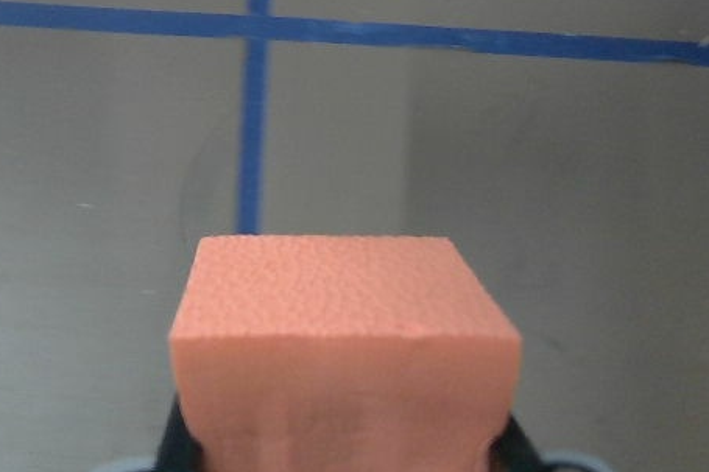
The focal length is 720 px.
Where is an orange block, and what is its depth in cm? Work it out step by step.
Location: (346, 363)
Endpoints: (176, 380), (516, 380)
Apparent span = 516 - 176 = 340 px
Actual span ~ 5.7 cm
Distance from the camera = focal length * actual span / apparent span = 720 * 5.7 / 340 = 12.1 cm
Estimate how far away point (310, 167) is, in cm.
31.0
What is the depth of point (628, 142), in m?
0.307
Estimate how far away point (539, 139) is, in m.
0.308
